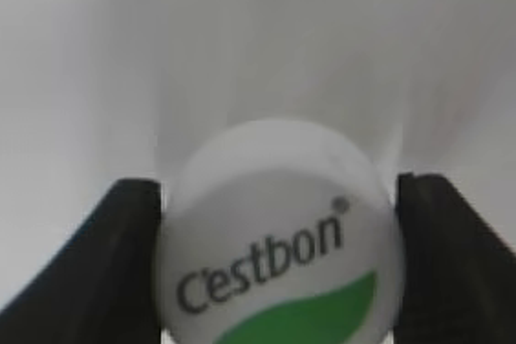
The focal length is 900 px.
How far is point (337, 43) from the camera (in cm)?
12.6
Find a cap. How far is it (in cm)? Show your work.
Pixel: (280, 277)
Endpoints: (158, 255), (401, 255)
Size in the image = 401 - 158 = 243 px
Real size ≈ 2.9 cm
Distance from the camera = focal length · real size / size in the image = 900 · 2.9 / 243 = 10.7 cm
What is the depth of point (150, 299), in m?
0.108
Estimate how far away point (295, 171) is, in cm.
10.7
